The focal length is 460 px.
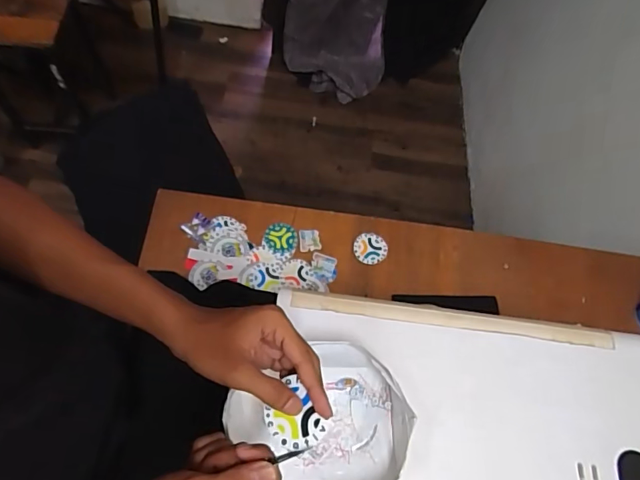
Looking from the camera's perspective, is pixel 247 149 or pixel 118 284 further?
pixel 247 149

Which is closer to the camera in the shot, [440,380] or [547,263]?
[440,380]

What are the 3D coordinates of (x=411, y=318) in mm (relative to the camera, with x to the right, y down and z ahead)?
(113, 99, 587)

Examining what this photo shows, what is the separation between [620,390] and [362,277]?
14.55 inches

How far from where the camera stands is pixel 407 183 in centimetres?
184.0

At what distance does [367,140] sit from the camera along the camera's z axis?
1885mm

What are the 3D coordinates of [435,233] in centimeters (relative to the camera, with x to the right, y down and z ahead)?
(20.1, -1.2, 82.4)

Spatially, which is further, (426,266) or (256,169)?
(256,169)

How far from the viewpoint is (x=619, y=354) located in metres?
0.596

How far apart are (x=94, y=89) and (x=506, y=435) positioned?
1.644 meters

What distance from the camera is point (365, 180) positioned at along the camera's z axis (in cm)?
182.3

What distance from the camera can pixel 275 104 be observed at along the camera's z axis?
187.4 centimetres

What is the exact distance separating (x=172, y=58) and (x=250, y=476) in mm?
1862

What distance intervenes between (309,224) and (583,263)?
0.488 metres

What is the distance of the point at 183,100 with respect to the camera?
5.469ft

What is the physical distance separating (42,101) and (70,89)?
4.87 inches

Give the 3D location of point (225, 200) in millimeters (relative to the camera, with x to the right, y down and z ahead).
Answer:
(-167, -70, 799)

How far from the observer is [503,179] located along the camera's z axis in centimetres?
208.3

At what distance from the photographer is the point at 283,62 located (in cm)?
201.6

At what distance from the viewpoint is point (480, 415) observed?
0.548 metres

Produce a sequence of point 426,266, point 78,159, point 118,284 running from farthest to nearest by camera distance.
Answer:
point 78,159 → point 426,266 → point 118,284

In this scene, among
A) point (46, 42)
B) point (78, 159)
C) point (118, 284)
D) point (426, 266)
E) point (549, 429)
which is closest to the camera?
point (118, 284)

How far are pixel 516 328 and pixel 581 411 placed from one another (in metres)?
0.113
